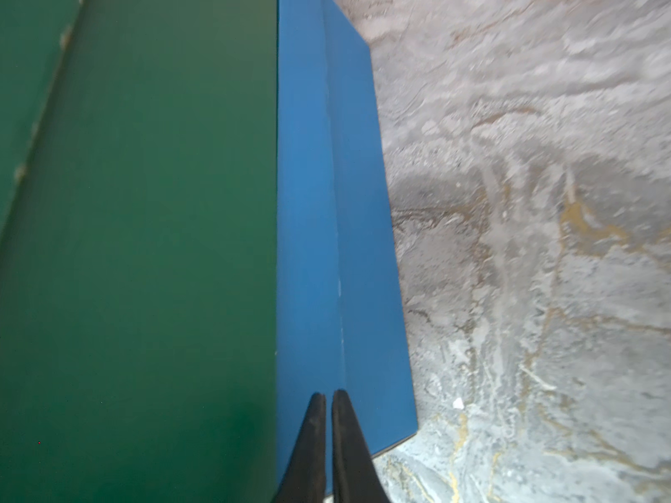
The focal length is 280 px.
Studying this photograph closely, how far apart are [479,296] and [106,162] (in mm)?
195

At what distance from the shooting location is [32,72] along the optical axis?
65 millimetres

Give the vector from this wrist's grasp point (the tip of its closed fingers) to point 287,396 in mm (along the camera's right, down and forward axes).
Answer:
(-19, 5, 18)

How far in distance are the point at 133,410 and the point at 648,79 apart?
26.3 centimetres

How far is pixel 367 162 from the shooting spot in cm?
22.8

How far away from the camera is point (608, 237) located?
148 millimetres

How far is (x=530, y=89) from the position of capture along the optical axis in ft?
0.614

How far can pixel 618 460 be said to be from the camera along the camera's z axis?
0.433 ft

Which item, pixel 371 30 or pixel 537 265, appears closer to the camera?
pixel 537 265

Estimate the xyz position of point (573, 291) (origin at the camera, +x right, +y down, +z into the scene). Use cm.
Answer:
(12.9, 2.0, 15.4)

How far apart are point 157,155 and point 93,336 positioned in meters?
0.051

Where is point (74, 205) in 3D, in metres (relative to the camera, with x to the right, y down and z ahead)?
(-0.063, -0.010, 0.067)

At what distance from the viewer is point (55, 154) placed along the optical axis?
6.6cm

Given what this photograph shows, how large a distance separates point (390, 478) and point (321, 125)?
22.8 centimetres

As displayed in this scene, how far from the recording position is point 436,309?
19.9 cm

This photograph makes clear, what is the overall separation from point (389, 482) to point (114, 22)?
10.41 inches

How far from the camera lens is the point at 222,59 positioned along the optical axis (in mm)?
120

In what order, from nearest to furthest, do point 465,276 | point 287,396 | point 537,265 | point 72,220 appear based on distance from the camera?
point 72,220 → point 287,396 → point 537,265 → point 465,276

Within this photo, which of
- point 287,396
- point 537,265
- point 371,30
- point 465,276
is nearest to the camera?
point 287,396

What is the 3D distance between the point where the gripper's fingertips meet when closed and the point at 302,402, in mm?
27

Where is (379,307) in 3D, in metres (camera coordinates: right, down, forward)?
(0.029, 0.035, 0.187)

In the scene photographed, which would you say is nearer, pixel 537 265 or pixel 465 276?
pixel 537 265

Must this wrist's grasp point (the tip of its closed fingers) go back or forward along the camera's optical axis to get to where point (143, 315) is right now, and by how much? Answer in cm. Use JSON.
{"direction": "back", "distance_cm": 1.9}

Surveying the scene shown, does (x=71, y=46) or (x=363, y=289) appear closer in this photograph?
(x=71, y=46)

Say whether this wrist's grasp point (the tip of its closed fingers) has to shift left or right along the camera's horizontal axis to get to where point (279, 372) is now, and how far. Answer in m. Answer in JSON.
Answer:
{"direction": "left", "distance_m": 0.022}

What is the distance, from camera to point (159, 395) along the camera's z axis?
0.080 m

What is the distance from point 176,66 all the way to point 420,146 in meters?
0.186
